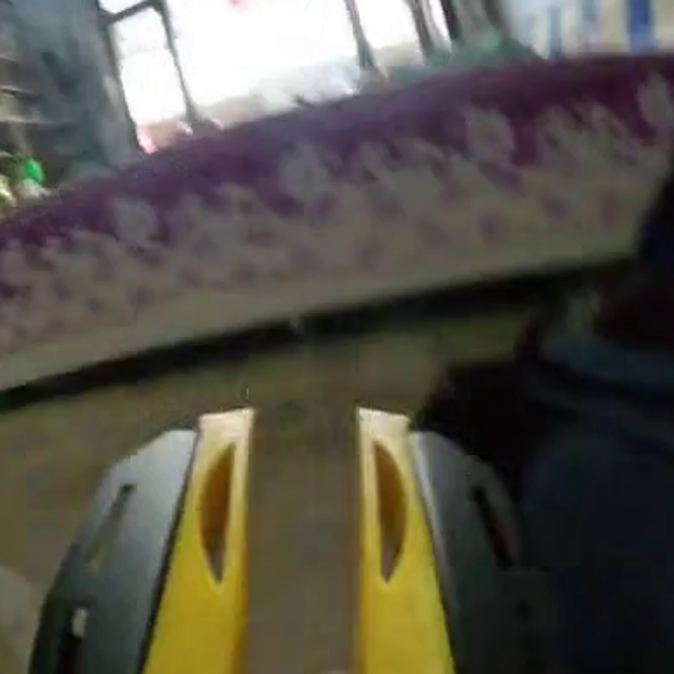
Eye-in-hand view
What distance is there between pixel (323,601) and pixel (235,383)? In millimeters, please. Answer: Estimated: 825 millimeters.
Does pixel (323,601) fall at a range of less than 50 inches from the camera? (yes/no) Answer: yes
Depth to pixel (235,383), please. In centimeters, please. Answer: It's 135.9 centimeters away.
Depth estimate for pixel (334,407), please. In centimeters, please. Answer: Looks like 112.9 centimeters.
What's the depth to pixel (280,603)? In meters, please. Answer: Close to 0.626 meters.
